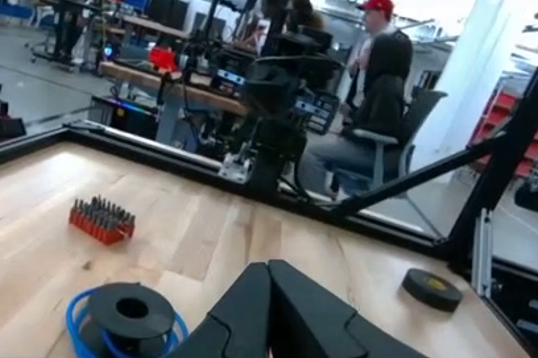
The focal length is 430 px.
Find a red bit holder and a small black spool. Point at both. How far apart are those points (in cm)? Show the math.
Red bit holder: pixel (100, 219), depth: about 47.3 cm
Small black spool: pixel (131, 312), depth: about 33.6 cm
Gap across the image: about 9.4 cm
Depth gap = 47.3 - 33.6 = 13.7 cm
Straight-line distance = sqrt(gap across the image^2 + depth gap^2) = sqrt(9.4^2 + 13.7^2) = 16.6 cm
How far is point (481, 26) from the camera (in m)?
4.796
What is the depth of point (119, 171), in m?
0.700
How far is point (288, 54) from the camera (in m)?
0.588
